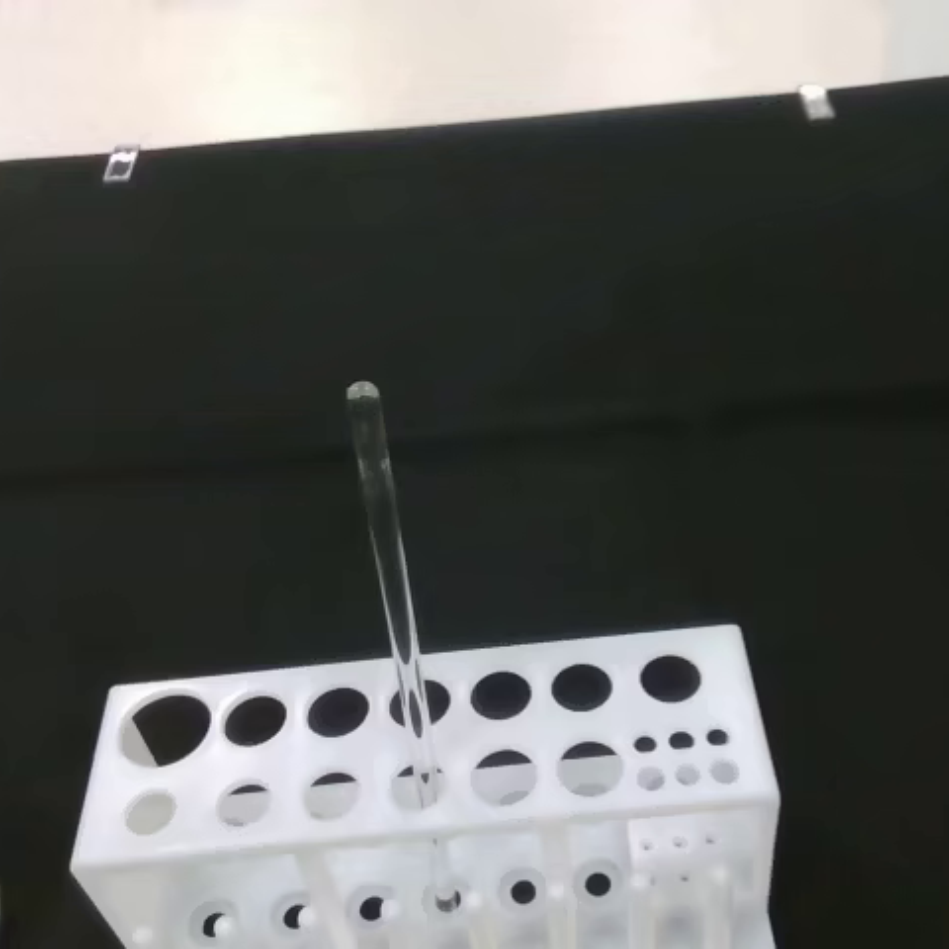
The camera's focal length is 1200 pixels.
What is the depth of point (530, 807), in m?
0.39
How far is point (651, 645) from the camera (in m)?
0.43
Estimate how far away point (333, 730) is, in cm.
42.9
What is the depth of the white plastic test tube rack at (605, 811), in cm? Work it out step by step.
True size ≈ 22.7 cm
Edges: (89, 787), (777, 787)
Size in pixels = 777 - 89 = 688 px
Depth = focal length · true size / size in pixels = 1200 · 22.7 / 688 = 39.6 cm
